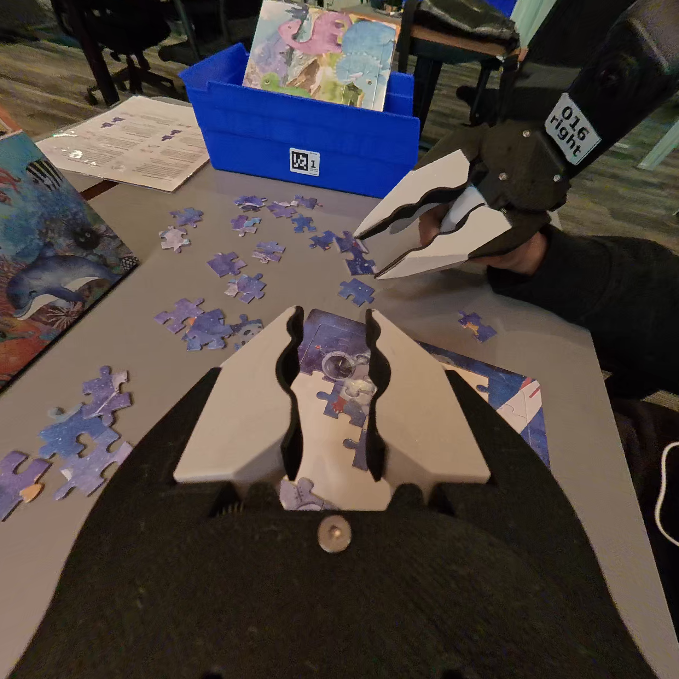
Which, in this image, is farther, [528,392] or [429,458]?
[528,392]

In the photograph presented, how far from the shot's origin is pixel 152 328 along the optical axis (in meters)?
0.24

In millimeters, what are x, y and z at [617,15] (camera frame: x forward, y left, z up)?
(1127, -1099, 1282)

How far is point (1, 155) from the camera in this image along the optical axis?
19.2cm

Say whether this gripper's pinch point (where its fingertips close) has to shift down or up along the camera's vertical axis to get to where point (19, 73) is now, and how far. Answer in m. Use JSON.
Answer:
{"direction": "up", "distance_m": 2.144}

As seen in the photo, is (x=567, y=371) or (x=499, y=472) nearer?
(x=499, y=472)

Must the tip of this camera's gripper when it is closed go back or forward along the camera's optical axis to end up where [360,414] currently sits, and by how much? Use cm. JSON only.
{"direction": "forward", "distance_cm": 6.3}

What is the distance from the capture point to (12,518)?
0.16 m

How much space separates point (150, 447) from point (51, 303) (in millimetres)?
236

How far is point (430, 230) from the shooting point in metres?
0.27

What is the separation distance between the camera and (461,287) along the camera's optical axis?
31.7 centimetres

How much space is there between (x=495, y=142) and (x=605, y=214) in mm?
2720

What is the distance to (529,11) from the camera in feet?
13.27

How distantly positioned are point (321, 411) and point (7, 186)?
26.8 centimetres

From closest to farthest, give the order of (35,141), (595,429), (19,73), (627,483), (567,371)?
(627,483), (595,429), (567,371), (35,141), (19,73)

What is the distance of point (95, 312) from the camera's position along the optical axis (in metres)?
0.24

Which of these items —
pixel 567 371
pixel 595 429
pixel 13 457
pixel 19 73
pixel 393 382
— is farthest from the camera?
pixel 19 73

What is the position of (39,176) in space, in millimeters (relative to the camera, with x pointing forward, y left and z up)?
(210, 221, 120)

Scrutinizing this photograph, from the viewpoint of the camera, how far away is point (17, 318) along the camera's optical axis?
201 millimetres

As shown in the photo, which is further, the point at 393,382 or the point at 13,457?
the point at 13,457

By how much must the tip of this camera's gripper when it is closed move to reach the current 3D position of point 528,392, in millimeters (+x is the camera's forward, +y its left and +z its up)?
(92, -162, -60)

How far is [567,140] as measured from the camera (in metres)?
0.20

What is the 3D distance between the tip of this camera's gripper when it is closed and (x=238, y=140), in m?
0.35

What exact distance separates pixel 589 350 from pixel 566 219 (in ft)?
7.45

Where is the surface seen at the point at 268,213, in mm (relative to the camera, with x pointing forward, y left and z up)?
(359, 89, 159)

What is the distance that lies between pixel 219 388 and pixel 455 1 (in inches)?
66.28

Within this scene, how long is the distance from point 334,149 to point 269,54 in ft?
0.74
